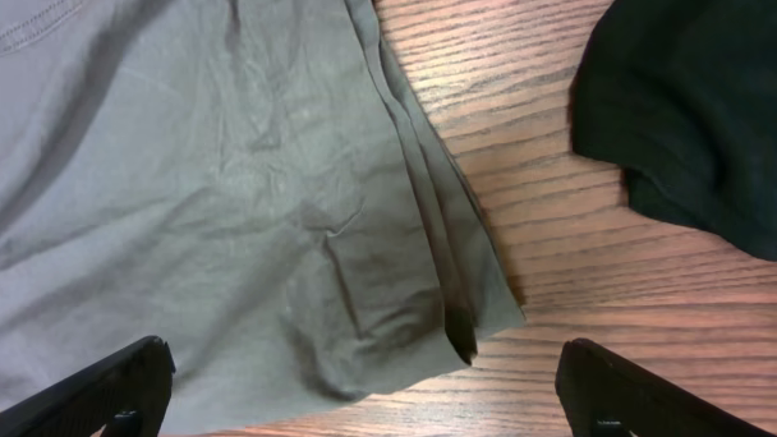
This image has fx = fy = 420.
In tool terms, how much left/right and up/down until the tool tip points at the black garment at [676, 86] (m)? Just the number. Use signs: + is right and up.
Answer:
0.127, 0.047
Determine the axial distance between the fingertips and the black garment. Report lengths in m. Just the number.
Answer:
0.102
